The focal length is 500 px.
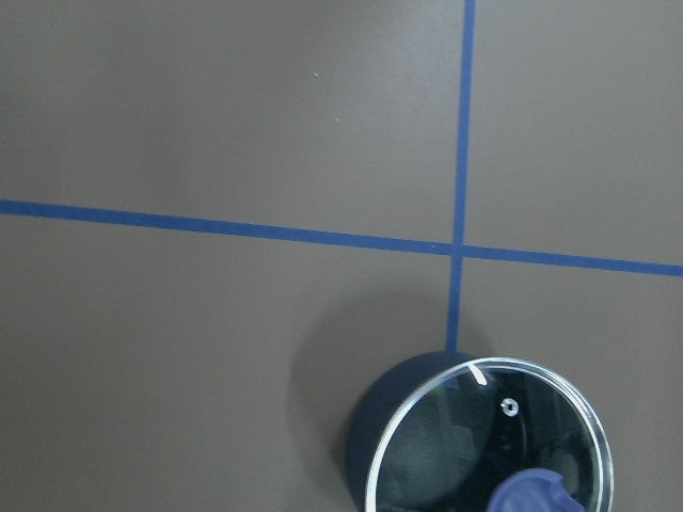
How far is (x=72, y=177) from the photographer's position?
35.6cm

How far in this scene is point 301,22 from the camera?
1.299ft

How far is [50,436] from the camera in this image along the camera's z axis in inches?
13.64

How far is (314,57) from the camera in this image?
39.7cm

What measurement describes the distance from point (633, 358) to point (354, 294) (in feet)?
0.875

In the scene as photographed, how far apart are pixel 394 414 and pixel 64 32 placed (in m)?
0.354

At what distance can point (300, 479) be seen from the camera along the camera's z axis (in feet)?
1.252

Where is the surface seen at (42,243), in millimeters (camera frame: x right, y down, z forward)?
(-212, -10, 350)

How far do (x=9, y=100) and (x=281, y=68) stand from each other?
0.196 metres

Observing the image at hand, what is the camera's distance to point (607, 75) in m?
0.454

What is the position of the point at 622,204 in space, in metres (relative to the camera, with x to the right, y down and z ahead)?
(0.257, -0.049, 0.452)

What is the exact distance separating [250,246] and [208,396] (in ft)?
0.381

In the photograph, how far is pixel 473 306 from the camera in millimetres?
418

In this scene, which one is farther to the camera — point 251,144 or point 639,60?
point 639,60

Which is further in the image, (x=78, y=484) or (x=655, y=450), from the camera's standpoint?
(x=655, y=450)

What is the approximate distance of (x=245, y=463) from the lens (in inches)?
14.72

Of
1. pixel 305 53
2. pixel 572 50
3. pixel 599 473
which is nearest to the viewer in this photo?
pixel 599 473

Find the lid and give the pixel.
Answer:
[492, 448]
